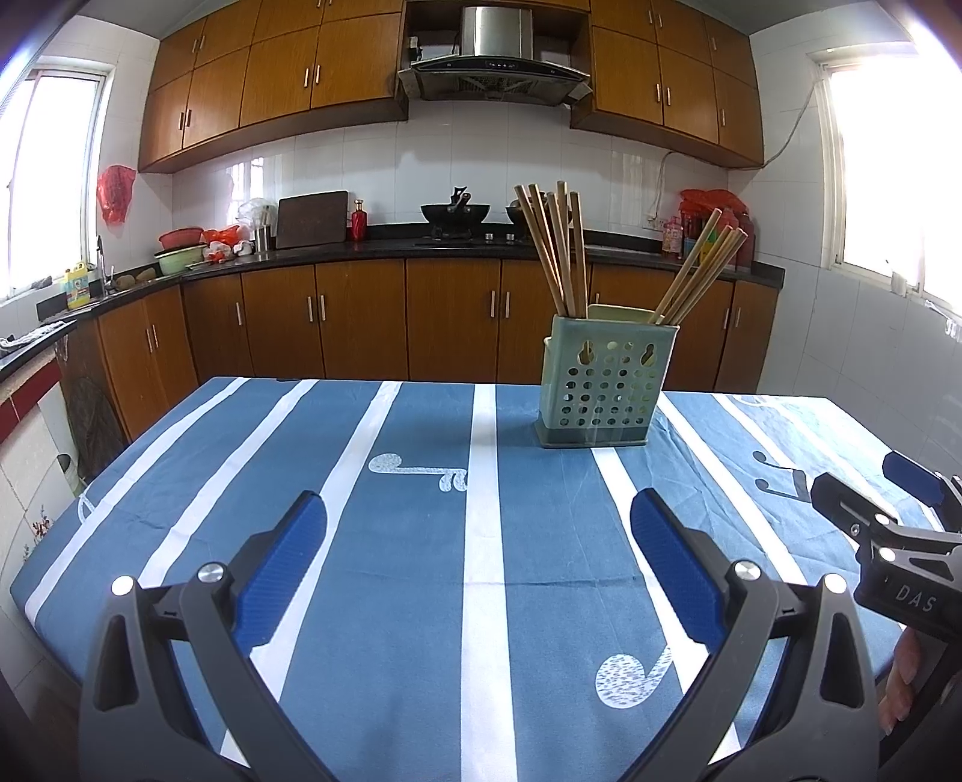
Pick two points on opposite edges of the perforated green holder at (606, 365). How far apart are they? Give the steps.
Actual size ≈ 15.4 cm
Edge pixels: (598, 445), (614, 306)
Size in pixels = √((614 − 598)² + (445 − 306)²) = 140 px
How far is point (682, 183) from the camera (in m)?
1.748
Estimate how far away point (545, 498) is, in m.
0.315
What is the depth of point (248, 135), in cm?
129.7
